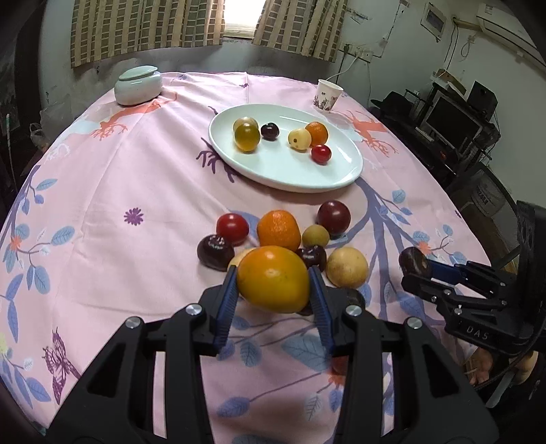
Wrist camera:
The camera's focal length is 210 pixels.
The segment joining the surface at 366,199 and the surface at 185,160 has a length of 28.1 cm.
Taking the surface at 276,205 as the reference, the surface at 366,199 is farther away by 4.8 cm.
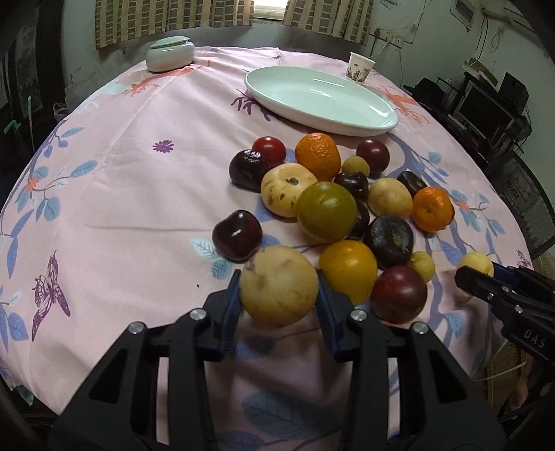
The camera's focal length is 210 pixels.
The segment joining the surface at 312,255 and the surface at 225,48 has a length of 76.4 cm.
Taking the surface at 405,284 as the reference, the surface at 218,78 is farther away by 22.5 cm.
